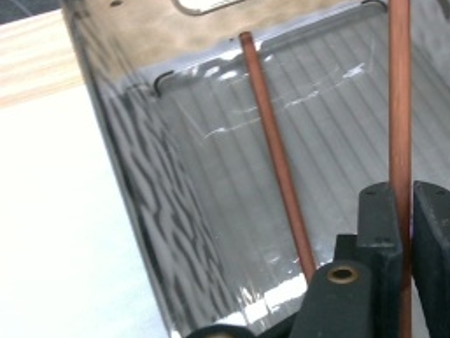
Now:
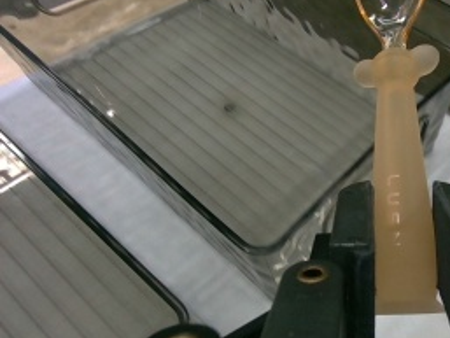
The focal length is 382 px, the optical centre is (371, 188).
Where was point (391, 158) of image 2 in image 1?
moved
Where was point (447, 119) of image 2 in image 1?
out of view
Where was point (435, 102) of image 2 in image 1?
out of view
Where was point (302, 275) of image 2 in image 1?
on the gripper
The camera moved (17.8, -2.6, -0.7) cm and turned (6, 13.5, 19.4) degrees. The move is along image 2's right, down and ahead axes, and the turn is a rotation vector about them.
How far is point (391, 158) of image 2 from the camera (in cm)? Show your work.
Same point in image 1: it moved, so can't triangulate
Estimated depth: about 8.9 cm
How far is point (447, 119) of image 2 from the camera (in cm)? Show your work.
Same point in image 1: out of view, so can't triangulate
Estimated depth: about 28.5 cm
